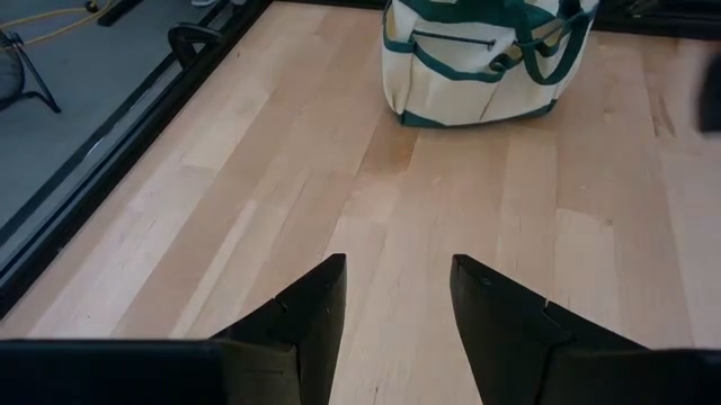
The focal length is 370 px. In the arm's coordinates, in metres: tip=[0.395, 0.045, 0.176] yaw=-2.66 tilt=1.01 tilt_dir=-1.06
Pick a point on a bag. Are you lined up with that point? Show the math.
Bag: at (481, 55)
Going straight down, the gripper lands at: (390, 393)
Offset right in the image ≈ 0.086 m
Offset up in the image ≈ 0.238 m
Image right, in the arm's axes = (cos(yaw), sin(yaw)) = (cos(-2.66), sin(-2.66)) = (-0.886, -0.463)
Image up, in the arm's axes = (-sin(yaw), cos(yaw)) = (0.463, -0.886)
Move = offset right * image right + offset up * image up = 0.086 * (-0.886, -0.463) + 0.238 * (0.463, -0.886) = (0.034, -0.251) m
Goal = tip + move = (0.395, 0.045) + (0.034, -0.251) = (0.429, -0.206) m
Distance to move = sqrt(0.034^2 + (-0.251)^2) = 0.253 m
Lined up (within 0.02 m)? 0.253 >= 0.02, so no
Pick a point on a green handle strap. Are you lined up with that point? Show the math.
Green handle strap: at (579, 21)
Going straight down, the gripper lands at: (390, 393)
Offset right in the image ≈ 0.166 m
Offset up in the image ≈ 0.252 m
Image right, in the arm's axes = (cos(yaw), sin(yaw)) = (cos(-2.66), sin(-2.66)) = (-0.886, -0.463)
Image up, in the arm's axes = (-sin(yaw), cos(yaw)) = (0.463, -0.886)
Move = offset right * image right + offset up * image up = 0.166 * (-0.886, -0.463) + 0.252 * (0.463, -0.886) = (-0.030, -0.300) m
Goal = tip + move = (0.395, 0.045) + (-0.030, -0.300) = (0.365, -0.255) m
Distance to move = sqrt((-0.030)^2 + (-0.300)^2) = 0.301 m
Lined up (within 0.02 m)? 0.301 >= 0.02, so no
